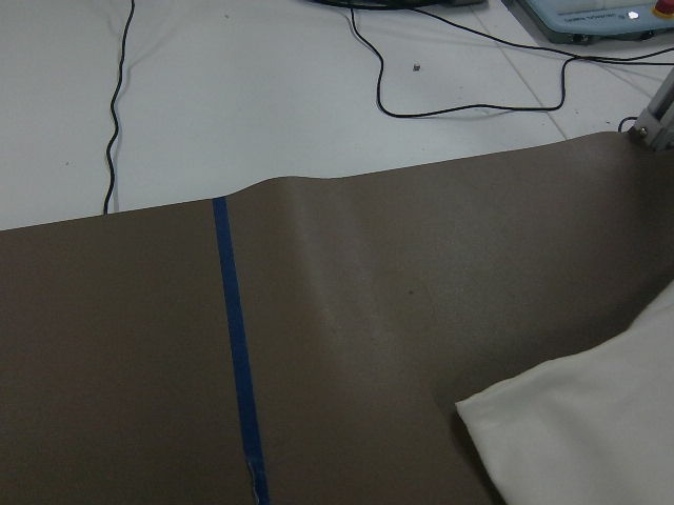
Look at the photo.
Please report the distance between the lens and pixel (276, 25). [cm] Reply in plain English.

66.0 cm or so.

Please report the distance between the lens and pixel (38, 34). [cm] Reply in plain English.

61.5 cm or so.

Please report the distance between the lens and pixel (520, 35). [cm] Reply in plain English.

68.5 cm or so.

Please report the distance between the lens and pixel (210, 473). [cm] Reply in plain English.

26.3 cm or so.

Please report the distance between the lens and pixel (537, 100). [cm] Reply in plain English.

61.2 cm or so.

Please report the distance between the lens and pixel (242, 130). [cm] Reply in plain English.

54.9 cm or so.

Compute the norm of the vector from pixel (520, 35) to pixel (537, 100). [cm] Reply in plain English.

Roughly 13.6 cm.

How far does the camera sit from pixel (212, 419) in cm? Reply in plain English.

The depth is 27.9 cm.

